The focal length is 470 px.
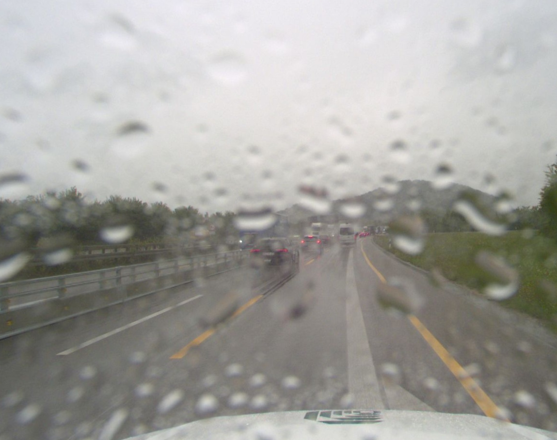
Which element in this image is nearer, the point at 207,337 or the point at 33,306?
the point at 207,337

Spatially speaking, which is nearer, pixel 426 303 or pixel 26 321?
pixel 26 321

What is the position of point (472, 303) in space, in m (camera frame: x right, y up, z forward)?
(4.13, -1.74, 9.43)

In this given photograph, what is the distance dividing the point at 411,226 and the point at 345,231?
673 cm

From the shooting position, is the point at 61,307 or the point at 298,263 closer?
the point at 61,307

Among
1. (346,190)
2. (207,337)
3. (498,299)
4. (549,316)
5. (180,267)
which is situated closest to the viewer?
(207,337)

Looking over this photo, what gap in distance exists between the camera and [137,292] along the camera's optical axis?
12.4 m

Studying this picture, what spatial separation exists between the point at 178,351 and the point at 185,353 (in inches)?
6.5

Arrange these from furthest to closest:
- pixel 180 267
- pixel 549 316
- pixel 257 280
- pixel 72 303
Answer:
1. pixel 257 280
2. pixel 180 267
3. pixel 72 303
4. pixel 549 316

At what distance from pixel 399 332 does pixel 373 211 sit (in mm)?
41410

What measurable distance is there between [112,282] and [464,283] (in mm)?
9882

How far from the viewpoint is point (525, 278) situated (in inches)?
625

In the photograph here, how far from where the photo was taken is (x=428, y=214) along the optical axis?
46.0 metres

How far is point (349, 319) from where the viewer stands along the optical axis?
8.10m

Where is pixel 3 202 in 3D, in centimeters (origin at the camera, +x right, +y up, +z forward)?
(-3168, 189, 5998)

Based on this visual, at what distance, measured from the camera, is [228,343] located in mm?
6774

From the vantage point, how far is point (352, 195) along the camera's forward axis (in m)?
47.3

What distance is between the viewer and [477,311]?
8.50 metres

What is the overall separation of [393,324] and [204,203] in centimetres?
4273

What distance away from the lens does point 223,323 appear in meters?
8.33

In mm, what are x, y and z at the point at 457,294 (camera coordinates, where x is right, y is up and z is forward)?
(4343, -1777, 10774)

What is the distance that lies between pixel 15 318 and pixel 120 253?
3312 millimetres

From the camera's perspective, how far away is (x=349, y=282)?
14373 millimetres
